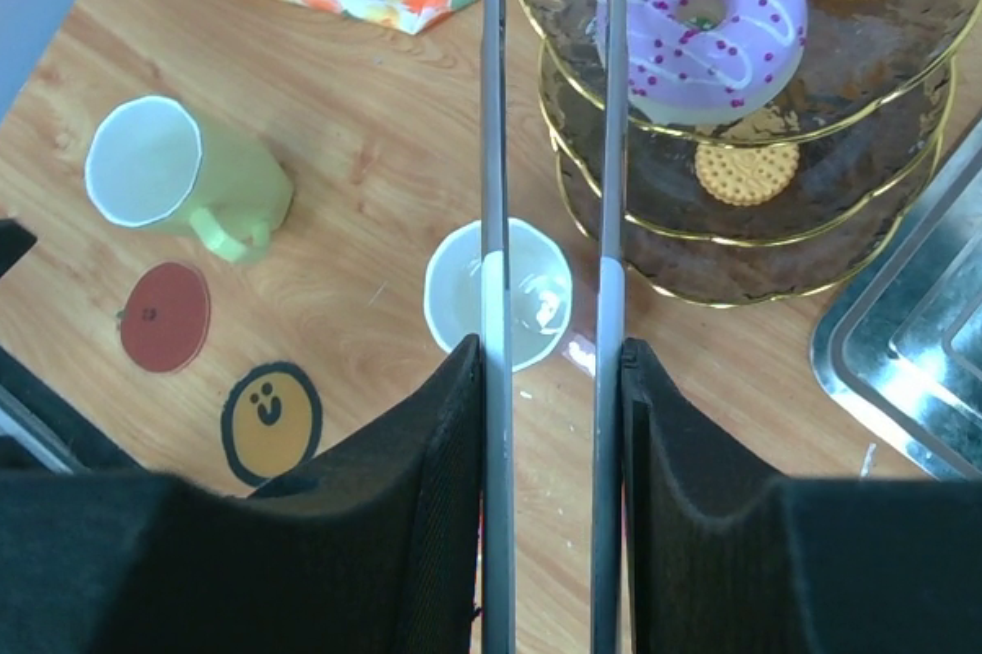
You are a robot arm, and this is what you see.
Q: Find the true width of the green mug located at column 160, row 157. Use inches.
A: That'd be about 2.9 in.
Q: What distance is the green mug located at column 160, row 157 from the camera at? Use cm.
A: I'd say 47.1 cm.
